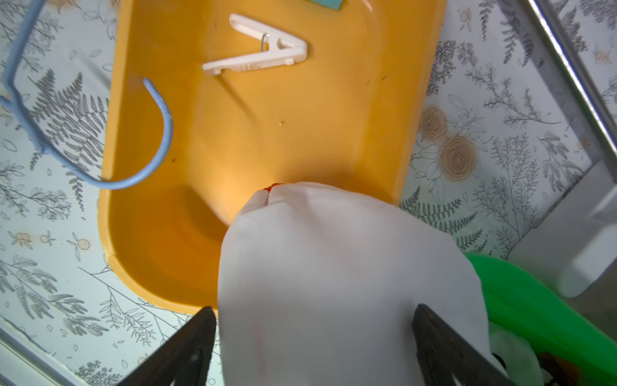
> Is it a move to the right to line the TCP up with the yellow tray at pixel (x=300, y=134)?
no
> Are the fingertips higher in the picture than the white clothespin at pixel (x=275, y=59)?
no
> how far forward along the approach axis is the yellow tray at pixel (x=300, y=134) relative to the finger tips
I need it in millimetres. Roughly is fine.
about 125 mm
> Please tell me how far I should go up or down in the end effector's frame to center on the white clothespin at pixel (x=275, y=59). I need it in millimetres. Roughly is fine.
101 mm up
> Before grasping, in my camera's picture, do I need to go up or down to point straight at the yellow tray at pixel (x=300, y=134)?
up
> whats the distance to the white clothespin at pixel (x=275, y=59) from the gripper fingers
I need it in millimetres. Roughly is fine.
about 170 mm
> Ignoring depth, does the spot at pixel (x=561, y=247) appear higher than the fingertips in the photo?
yes
